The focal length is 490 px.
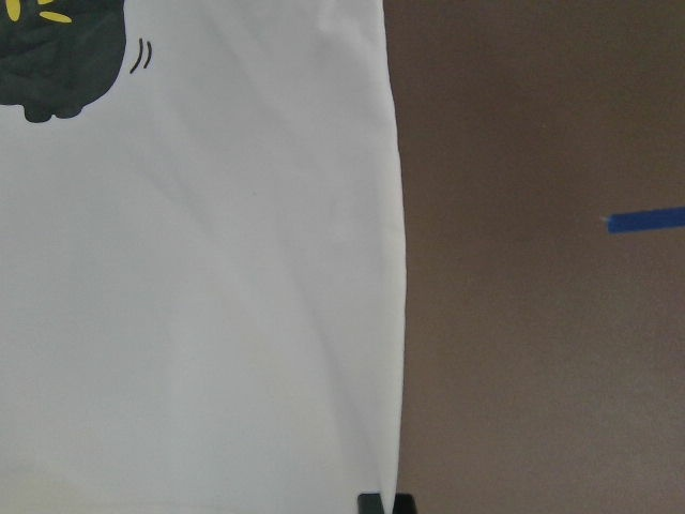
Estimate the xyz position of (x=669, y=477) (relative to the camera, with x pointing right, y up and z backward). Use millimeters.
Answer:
(184, -126, -279)

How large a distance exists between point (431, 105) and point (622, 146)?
10.0 centimetres

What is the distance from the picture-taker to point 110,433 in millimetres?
342

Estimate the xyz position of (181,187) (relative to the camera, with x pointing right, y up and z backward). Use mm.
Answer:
(-101, 42, -306)

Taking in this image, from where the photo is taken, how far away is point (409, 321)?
0.975 feet

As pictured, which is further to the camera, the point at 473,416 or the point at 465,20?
the point at 473,416

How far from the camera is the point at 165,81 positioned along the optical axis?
29.9 centimetres

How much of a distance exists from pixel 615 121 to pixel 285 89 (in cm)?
17.7

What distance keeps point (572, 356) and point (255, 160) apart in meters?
0.217

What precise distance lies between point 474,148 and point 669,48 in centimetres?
10.2

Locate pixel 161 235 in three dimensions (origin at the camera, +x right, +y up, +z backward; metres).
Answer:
(-0.116, 0.013, -0.313)

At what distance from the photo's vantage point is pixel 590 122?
0.255 meters

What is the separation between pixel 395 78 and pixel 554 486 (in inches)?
10.11

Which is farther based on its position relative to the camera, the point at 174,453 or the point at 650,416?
the point at 174,453

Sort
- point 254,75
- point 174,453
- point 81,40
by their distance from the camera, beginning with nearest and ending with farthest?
point 254,75
point 81,40
point 174,453

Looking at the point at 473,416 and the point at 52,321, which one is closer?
the point at 473,416

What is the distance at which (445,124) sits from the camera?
272mm

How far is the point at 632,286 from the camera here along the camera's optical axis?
10.53 inches

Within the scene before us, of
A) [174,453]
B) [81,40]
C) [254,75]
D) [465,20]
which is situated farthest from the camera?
[174,453]

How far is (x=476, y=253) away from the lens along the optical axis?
0.281 metres

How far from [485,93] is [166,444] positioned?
11.65 inches

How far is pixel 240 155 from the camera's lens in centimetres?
29.5

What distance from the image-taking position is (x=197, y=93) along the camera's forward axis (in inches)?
11.64
